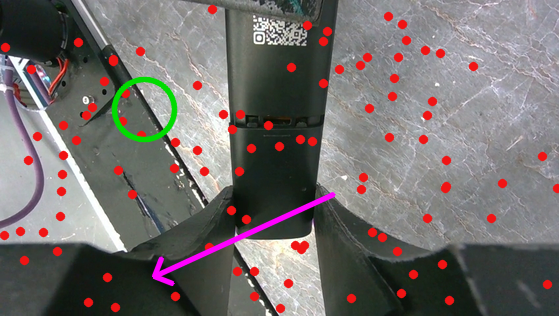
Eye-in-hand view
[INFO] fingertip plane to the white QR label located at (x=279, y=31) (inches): 0.5
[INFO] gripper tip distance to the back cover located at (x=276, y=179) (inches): 1.2
